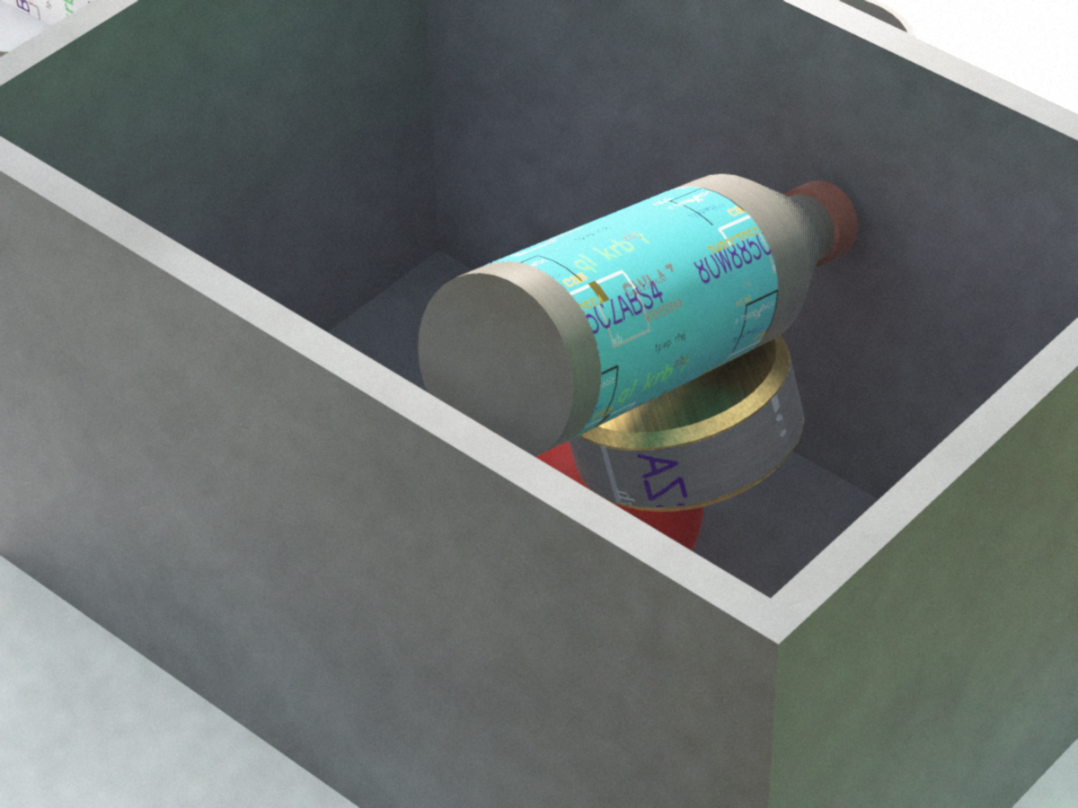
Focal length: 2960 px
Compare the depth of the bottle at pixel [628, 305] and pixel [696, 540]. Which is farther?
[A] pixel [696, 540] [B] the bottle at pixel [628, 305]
[A] pixel [696, 540]
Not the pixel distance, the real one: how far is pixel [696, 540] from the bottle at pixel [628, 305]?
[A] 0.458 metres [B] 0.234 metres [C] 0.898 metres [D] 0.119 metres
[B] 0.234 metres
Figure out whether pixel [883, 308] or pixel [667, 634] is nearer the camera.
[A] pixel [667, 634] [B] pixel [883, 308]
[A] pixel [667, 634]
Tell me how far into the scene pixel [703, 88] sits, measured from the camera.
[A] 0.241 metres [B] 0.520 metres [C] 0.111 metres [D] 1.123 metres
[D] 1.123 metres
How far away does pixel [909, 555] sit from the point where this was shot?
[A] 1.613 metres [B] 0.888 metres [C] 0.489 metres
[B] 0.888 metres
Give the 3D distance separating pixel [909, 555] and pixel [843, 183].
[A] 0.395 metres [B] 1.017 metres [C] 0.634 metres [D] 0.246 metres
[D] 0.246 metres
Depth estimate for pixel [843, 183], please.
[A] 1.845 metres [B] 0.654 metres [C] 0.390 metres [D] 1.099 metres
[D] 1.099 metres
